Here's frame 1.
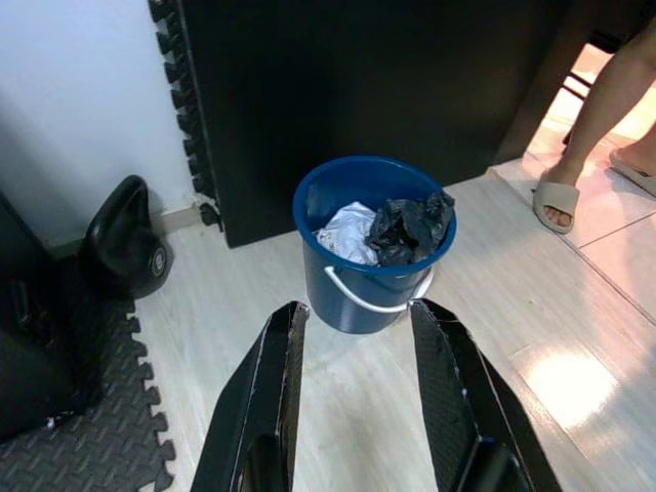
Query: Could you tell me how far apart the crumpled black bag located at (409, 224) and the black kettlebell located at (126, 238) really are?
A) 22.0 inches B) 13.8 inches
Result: A
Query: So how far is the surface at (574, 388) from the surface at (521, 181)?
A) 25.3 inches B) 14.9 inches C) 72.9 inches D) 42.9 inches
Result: A
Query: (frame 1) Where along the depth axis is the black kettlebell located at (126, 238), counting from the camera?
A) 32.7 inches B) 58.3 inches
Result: A
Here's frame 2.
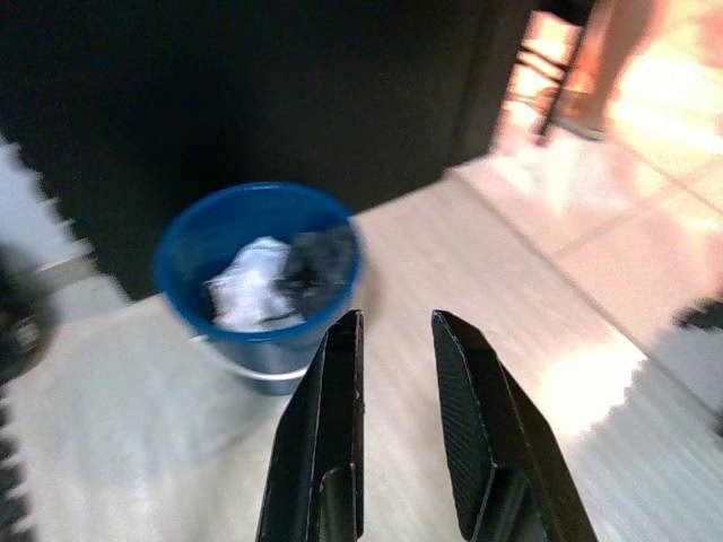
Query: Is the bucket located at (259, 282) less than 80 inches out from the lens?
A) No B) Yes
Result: B
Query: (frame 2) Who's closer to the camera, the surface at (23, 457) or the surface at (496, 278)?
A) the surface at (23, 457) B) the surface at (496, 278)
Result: A
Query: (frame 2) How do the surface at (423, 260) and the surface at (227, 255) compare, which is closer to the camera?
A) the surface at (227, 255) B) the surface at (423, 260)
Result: A
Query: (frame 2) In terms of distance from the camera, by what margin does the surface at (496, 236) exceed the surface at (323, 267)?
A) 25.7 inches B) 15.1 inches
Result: B
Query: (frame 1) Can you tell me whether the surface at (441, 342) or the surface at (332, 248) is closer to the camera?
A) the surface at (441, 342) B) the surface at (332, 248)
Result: A
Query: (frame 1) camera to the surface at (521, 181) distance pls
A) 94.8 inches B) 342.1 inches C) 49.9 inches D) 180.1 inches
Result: C
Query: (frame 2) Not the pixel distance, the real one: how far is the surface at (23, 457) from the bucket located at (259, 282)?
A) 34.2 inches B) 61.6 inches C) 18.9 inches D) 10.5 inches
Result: C
